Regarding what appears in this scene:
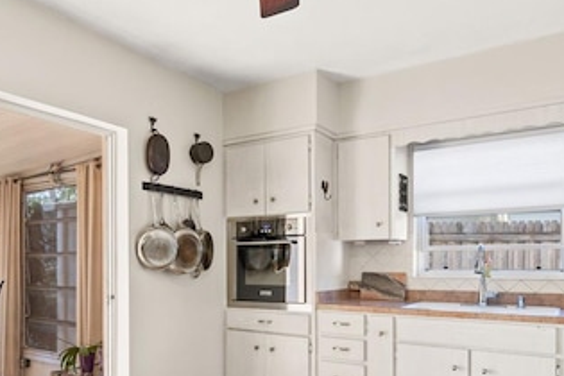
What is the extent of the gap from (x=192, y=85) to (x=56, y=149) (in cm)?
137

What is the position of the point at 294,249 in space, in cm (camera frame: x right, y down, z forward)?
(7, 46, 365)

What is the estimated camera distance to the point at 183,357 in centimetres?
340

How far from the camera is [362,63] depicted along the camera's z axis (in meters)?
3.68

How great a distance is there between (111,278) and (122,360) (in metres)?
0.53

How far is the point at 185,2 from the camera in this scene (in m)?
2.73

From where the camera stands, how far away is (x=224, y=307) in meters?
3.86

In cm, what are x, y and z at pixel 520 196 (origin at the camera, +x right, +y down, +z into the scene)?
(157, 8, 367)

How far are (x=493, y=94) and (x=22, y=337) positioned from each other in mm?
4458

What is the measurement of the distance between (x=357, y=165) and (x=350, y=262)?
772mm

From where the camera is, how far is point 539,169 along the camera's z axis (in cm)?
364

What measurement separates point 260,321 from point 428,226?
56.8 inches

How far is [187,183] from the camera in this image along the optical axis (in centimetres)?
363

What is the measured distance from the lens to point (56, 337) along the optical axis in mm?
4492

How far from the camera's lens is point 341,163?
3964 millimetres

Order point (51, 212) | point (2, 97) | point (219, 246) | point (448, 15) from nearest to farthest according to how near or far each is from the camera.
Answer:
point (2, 97), point (448, 15), point (219, 246), point (51, 212)

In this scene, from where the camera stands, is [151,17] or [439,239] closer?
[151,17]

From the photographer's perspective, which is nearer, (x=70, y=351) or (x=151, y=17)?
(x=151, y=17)

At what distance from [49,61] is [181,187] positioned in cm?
124

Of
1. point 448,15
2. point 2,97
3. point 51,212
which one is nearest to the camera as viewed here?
point 2,97

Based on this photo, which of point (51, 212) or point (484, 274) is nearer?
point (484, 274)

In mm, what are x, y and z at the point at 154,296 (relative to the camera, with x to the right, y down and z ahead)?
(-851, 724, 3238)

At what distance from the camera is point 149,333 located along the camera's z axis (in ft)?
10.4
